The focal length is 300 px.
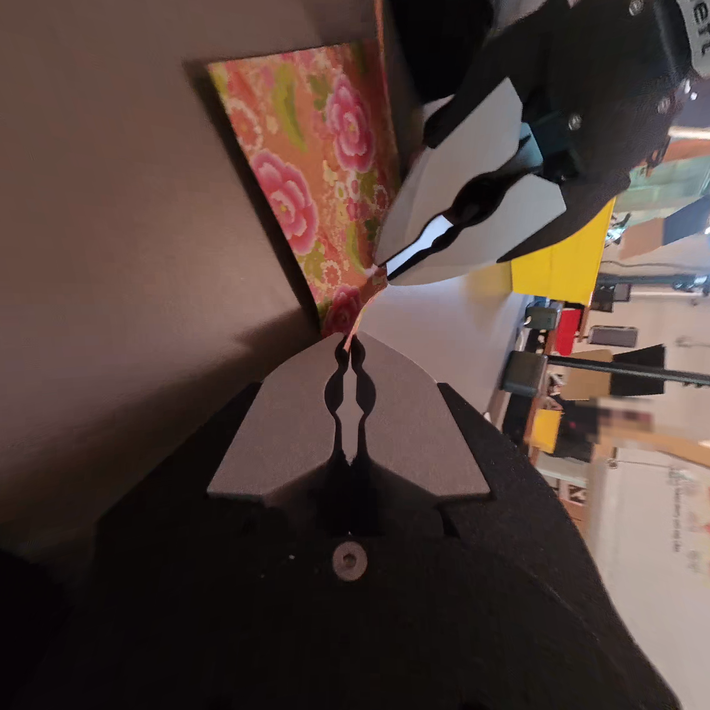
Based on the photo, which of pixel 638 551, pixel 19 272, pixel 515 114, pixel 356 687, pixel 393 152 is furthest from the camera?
pixel 638 551

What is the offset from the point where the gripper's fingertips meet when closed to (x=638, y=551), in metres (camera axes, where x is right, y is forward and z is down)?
(0.334, 0.205, 0.239)

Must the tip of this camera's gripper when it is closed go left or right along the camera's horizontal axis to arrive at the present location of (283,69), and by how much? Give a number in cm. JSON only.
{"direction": "left", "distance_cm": 2.2}

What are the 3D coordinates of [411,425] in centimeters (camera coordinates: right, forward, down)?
(1.5, 8.1, 1.9)

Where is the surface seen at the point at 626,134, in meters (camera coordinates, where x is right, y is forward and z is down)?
(0.124, 0.136, -0.100)

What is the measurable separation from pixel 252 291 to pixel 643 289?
266.76 inches

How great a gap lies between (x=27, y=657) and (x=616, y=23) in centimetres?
26.9

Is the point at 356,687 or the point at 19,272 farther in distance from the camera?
the point at 19,272

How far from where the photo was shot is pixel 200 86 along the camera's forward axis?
3.26 inches

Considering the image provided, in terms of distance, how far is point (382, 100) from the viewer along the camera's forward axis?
144 millimetres

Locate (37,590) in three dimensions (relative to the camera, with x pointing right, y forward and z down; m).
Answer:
(-0.073, 0.068, 0.054)

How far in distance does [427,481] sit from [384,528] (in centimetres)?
12.3

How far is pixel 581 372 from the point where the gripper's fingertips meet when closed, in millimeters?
2120

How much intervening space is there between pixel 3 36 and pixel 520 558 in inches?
5.35

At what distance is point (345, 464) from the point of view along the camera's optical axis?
0.572ft

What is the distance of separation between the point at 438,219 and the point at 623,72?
0.358 ft

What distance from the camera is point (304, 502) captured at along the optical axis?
71 millimetres

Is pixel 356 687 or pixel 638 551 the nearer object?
pixel 356 687

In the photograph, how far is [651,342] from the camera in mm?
4364

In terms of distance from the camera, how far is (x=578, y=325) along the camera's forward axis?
7.774ft

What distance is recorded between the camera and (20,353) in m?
0.064

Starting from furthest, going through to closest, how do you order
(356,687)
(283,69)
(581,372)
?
1. (581,372)
2. (283,69)
3. (356,687)

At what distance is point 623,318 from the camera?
4666 millimetres

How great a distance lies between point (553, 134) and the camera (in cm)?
13.9

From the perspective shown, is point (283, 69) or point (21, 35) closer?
point (21, 35)

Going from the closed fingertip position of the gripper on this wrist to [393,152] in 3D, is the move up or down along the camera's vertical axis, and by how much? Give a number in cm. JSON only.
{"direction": "up", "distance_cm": 9.9}

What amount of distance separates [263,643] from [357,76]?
183mm
